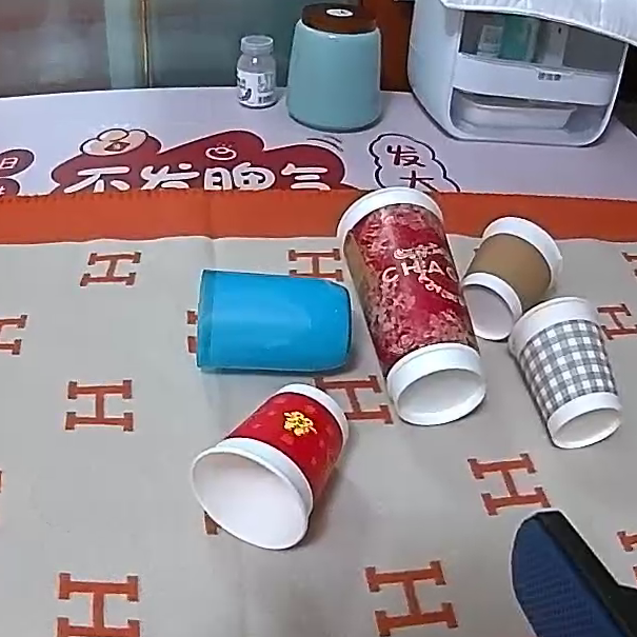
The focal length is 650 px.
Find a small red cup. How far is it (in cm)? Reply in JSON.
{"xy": [260, 483], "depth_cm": 34.9}
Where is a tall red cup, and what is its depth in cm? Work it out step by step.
Location: (395, 245)
Edge pixels: (365, 320), (460, 291)
Apparent size = sqrt((460 - 365)**2 + (320 - 291)**2) = 99 px
Real size ~ 6.9 cm
Distance from the camera = focal length * real size / apparent size = 650 * 6.9 / 99 = 45.3 cm
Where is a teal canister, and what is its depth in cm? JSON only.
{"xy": [336, 41], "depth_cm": 67.0}
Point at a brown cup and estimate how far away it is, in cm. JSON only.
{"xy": [512, 274], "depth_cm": 46.4}
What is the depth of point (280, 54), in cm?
85.2
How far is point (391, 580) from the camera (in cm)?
34.7
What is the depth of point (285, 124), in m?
0.76
